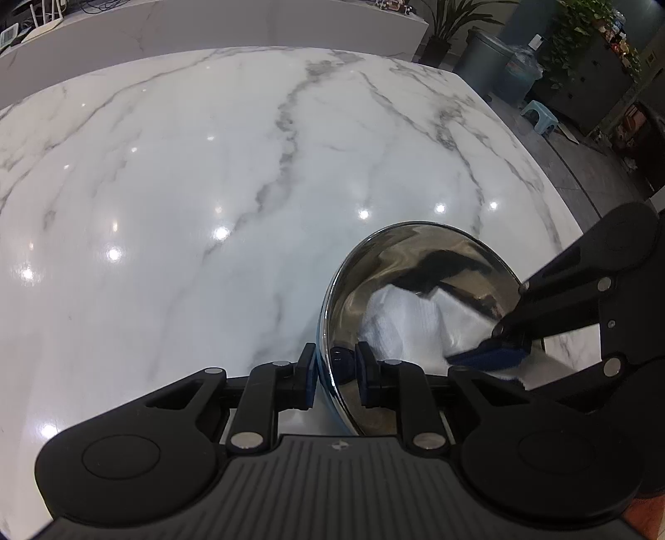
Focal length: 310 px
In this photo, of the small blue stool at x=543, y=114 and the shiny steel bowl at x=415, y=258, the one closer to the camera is the shiny steel bowl.
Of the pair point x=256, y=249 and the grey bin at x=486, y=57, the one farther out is the grey bin at x=486, y=57.
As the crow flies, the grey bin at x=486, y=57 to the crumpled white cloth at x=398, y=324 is 1830mm.
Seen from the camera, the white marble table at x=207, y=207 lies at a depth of 218mm.
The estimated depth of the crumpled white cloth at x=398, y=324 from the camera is 166mm.
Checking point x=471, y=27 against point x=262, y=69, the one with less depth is point x=262, y=69.
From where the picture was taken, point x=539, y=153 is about 1497mm away.
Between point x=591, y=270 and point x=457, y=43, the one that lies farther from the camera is point x=457, y=43.
